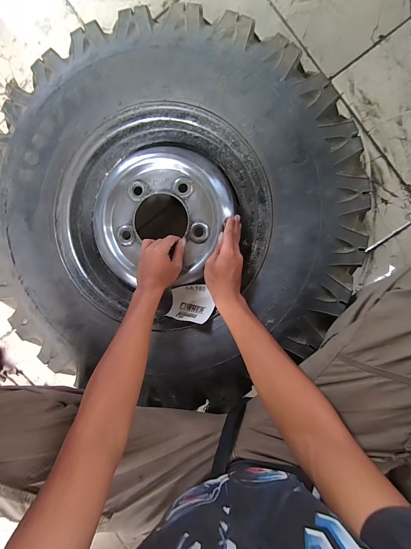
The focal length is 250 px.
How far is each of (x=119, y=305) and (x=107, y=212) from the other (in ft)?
0.656

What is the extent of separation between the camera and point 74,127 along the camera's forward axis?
494mm

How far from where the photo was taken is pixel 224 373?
0.482 meters

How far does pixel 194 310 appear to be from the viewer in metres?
0.530

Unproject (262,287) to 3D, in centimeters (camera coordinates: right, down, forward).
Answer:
(10.9, 2.5, 48.4)

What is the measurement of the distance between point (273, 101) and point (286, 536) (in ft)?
1.888

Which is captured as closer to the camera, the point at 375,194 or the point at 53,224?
the point at 53,224

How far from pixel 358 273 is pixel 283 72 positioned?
1.575 ft

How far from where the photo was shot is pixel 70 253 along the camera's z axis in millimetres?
545

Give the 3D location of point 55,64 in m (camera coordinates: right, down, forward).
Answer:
(-0.280, -0.391, 0.476)

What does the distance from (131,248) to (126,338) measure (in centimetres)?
21.9

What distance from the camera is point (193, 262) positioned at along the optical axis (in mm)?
532

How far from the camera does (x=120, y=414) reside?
1.109ft

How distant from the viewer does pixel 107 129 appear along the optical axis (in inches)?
20.04

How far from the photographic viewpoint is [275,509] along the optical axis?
0.848 feet

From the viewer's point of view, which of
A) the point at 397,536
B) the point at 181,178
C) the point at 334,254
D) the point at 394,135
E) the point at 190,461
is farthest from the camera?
the point at 394,135

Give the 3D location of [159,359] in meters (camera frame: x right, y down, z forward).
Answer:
(-0.090, 0.167, 0.502)

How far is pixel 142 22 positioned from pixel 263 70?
237 millimetres

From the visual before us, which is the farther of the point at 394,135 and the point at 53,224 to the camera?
the point at 394,135

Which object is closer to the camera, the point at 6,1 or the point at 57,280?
the point at 57,280

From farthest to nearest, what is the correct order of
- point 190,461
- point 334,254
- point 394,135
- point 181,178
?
point 394,135
point 181,178
point 334,254
point 190,461

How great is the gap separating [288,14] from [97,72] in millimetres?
477

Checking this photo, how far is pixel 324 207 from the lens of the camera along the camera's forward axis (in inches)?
17.34
